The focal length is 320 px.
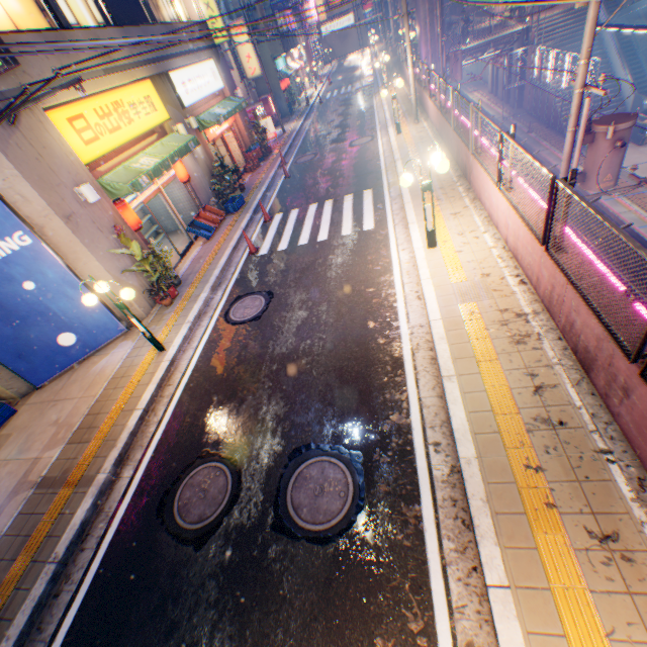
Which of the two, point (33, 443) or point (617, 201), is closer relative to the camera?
point (33, 443)

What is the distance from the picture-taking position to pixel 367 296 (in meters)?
7.89

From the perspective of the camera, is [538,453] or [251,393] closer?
[538,453]

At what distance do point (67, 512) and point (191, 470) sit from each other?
7.46 ft

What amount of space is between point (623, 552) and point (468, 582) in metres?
1.59

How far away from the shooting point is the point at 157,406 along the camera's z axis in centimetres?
728

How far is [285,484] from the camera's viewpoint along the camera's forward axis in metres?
5.13

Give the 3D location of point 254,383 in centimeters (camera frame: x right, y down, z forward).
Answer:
(-148, 129, 693)

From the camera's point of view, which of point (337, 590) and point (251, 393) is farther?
point (251, 393)

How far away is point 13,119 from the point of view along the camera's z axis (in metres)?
7.06

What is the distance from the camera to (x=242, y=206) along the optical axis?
587 inches

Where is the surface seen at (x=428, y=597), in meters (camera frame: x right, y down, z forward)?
(1.19, 3.13, 3.68)

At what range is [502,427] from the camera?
4.57 metres

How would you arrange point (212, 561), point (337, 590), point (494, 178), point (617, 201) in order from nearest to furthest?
point (337, 590)
point (212, 561)
point (494, 178)
point (617, 201)

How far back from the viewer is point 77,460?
6.56 m

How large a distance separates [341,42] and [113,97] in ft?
228

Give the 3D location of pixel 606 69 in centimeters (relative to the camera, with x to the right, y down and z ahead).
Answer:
(2096, -1886, 2400)

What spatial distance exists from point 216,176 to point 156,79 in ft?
13.8

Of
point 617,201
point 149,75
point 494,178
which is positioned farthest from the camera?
point 617,201

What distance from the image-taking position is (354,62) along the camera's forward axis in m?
49.5

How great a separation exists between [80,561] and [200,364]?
4.03 metres

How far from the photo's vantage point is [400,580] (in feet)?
12.7

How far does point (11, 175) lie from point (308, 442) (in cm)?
862
